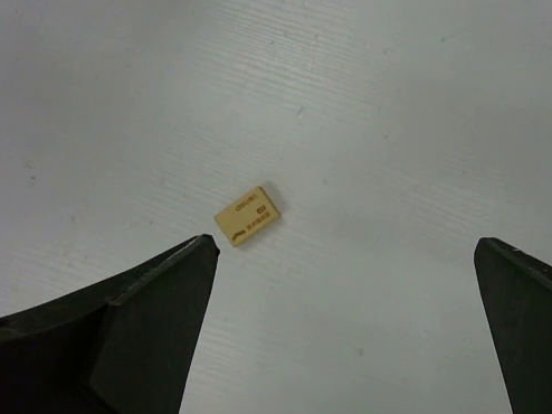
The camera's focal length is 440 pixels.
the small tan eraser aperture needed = 0.021 meters.
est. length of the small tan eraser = 0.032 meters.
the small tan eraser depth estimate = 0.254 meters.
